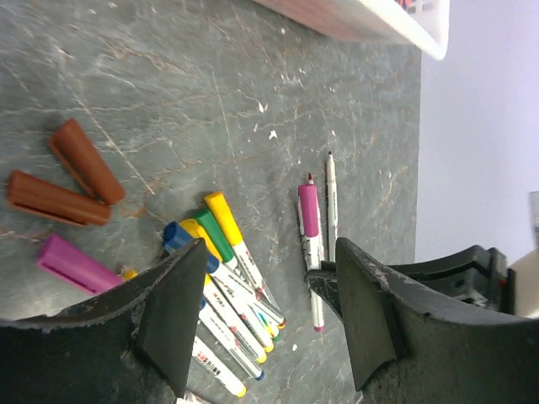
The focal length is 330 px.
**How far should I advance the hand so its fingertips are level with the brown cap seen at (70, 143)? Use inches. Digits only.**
1

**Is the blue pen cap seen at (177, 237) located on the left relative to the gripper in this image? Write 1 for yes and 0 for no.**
1

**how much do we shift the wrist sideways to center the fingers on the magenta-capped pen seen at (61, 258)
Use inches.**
4 left

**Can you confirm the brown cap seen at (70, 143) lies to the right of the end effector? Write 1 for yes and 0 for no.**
0

